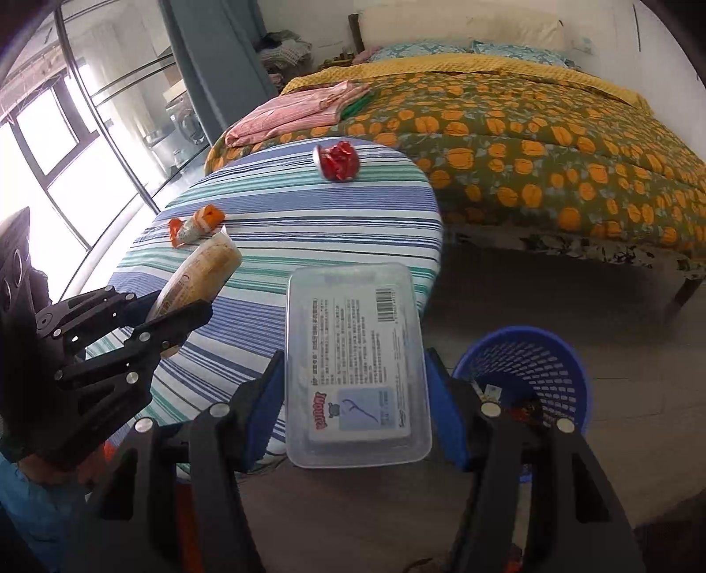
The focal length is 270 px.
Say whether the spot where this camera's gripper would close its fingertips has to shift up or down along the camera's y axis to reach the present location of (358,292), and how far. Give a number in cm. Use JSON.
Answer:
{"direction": "up", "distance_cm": 3.6}

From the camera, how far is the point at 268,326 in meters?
0.249

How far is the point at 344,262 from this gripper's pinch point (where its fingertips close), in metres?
0.163

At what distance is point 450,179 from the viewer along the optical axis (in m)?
0.448

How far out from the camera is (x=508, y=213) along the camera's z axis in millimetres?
425

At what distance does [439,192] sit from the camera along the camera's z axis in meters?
0.468

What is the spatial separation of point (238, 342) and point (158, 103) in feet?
10.129

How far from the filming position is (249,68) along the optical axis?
137.7cm

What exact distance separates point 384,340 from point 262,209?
13.84 inches

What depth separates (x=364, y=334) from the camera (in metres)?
0.112

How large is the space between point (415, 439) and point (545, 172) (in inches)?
20.29

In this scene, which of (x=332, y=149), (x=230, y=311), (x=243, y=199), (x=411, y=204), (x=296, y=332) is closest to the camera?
(x=296, y=332)

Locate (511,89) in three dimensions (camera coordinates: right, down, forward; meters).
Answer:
(0.491, -0.626, 0.552)

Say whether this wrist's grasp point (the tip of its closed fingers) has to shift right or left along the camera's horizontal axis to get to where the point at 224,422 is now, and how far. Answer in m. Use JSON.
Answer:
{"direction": "left", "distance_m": 0.039}

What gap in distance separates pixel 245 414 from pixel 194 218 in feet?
1.333

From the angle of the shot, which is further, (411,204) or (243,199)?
(243,199)

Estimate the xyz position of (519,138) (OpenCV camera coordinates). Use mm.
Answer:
(326, -300, 392)

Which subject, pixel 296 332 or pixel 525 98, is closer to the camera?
pixel 296 332

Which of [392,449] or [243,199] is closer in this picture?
[392,449]

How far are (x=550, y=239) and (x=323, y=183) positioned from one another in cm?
53.7

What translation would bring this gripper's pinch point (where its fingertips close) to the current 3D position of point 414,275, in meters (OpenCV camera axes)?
(0.057, -0.052, 0.119)

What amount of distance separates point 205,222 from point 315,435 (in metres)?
0.398

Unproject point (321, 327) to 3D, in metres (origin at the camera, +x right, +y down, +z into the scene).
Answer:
(-0.013, 0.015, 0.114)

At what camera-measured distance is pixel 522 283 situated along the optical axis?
702mm

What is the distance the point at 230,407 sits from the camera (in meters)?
0.075

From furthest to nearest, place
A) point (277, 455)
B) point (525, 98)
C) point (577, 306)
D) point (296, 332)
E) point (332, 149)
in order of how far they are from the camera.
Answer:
1. point (577, 306)
2. point (525, 98)
3. point (332, 149)
4. point (277, 455)
5. point (296, 332)

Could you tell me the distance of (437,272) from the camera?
250 millimetres
